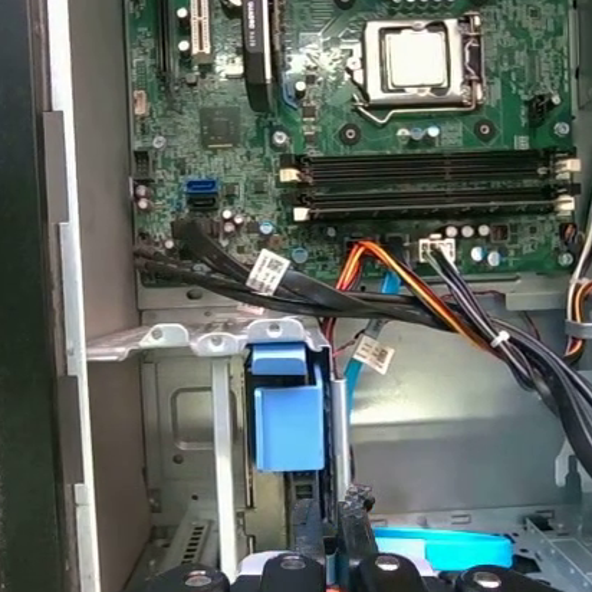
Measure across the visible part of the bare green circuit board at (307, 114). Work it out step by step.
Real size ≈ 24.3 cm
Opposite edges: (134, 114), (571, 114)
Apparent size = 571 − 134 = 437 px
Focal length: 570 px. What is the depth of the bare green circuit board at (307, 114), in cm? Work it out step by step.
Distance = focal length × real size ÷ apparent size = 570 × 24.3 ÷ 437 = 31.7 cm
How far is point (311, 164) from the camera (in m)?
0.305
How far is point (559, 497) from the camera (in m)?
0.339
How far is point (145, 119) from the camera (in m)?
0.312
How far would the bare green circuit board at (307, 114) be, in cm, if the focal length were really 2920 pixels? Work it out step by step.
Distance = focal length × real size ÷ apparent size = 2920 × 24.3 ÷ 437 = 162.4 cm
